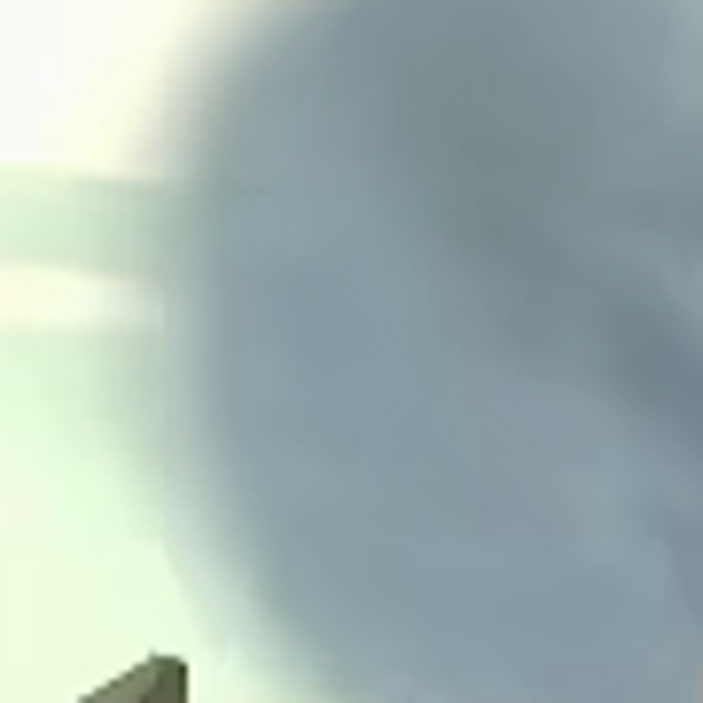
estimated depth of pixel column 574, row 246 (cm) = 30
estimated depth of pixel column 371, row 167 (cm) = 29
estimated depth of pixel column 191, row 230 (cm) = 28
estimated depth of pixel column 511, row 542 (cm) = 31
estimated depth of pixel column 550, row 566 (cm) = 32
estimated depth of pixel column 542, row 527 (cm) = 31
